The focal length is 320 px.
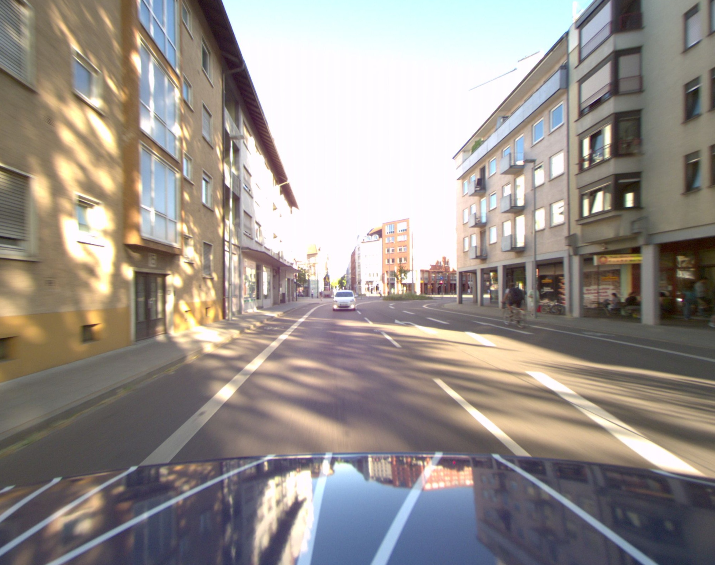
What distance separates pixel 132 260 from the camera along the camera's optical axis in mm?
8028

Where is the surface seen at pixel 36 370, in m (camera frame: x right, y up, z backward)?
(-5.67, -1.55, -5.17)

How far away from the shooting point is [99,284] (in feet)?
22.3

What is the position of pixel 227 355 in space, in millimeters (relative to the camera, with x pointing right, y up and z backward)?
(-3429, -1911, -8139)

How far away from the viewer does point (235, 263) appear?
17.6 m

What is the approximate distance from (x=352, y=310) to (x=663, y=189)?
1766 cm

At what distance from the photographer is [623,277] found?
764 inches

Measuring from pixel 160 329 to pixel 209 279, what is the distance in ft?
13.0

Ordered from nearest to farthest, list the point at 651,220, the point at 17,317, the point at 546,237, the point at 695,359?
the point at 17,317, the point at 695,359, the point at 651,220, the point at 546,237

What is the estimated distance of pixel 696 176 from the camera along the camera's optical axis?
15.4m

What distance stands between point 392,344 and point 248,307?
1290 centimetres

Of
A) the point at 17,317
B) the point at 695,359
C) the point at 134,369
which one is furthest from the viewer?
the point at 695,359

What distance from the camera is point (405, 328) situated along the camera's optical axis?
530 inches

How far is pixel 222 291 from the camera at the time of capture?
1495 cm

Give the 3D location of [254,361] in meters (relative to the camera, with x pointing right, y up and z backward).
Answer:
(-2.51, -1.88, -7.52)

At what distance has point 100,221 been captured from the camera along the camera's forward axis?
6.90m

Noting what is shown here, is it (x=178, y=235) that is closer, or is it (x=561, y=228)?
(x=178, y=235)

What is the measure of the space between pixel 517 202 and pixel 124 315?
2481cm

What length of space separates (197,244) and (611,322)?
761 inches

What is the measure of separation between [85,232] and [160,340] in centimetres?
395

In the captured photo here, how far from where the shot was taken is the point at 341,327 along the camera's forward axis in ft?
47.0

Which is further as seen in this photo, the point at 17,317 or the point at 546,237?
the point at 546,237

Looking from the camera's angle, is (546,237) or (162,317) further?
(546,237)
